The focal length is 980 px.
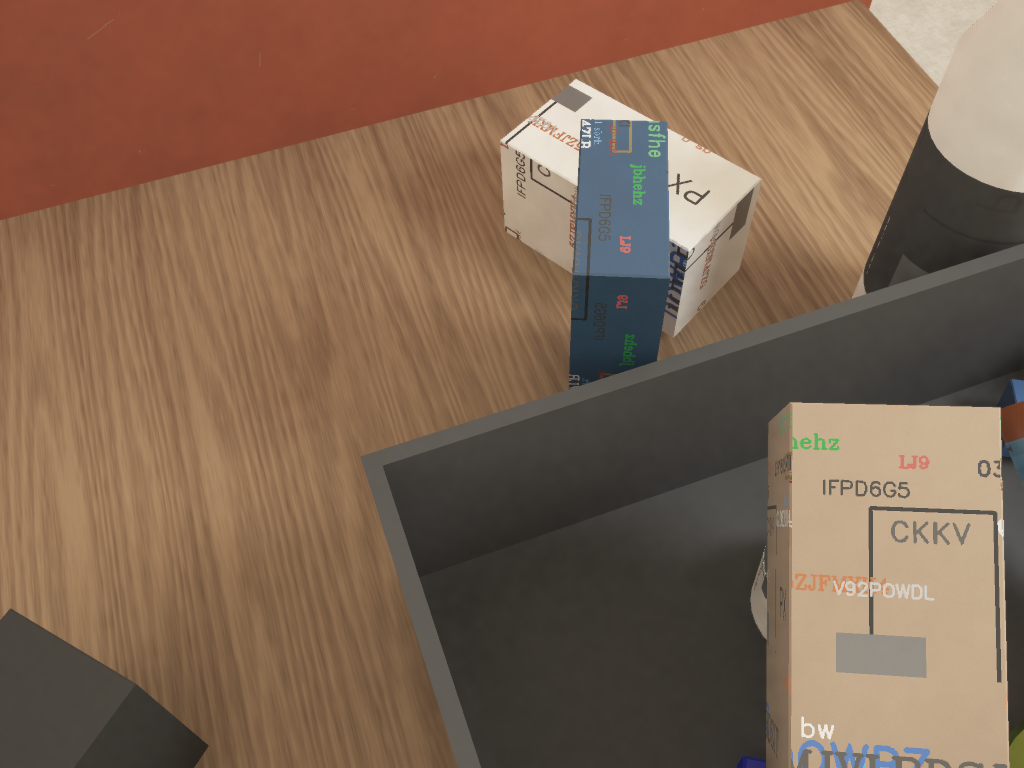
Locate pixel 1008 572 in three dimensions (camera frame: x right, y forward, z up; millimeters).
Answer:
(244, 482, -93)

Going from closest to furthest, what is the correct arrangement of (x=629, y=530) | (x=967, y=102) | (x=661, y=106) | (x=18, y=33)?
(x=967, y=102) < (x=629, y=530) < (x=18, y=33) < (x=661, y=106)

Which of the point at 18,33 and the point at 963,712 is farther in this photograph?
the point at 18,33

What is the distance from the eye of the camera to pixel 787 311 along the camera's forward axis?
1.897ft

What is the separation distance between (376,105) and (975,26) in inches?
15.15

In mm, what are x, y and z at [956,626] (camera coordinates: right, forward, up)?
(149, 330, -82)

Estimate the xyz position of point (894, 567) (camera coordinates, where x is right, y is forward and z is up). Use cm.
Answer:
(13.1, 33.5, -6.3)

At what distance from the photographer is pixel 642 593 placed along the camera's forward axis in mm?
482

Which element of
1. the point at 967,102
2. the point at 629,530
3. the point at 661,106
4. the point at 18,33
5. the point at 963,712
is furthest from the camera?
the point at 661,106

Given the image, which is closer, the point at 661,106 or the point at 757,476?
the point at 757,476

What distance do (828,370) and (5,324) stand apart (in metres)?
0.473

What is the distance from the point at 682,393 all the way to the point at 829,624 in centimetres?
12.8

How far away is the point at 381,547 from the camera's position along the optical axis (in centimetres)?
50.3

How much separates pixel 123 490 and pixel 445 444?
8.85 inches

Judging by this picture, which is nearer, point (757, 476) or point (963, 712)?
point (963, 712)

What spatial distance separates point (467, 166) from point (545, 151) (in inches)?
4.54

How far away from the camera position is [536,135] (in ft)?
1.826

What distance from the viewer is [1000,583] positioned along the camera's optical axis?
12.97 inches

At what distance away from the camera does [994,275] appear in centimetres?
44.5

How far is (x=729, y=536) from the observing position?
497 millimetres

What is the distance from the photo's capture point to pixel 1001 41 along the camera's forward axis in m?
0.394

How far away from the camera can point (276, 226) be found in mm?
628

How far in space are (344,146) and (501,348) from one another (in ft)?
0.664
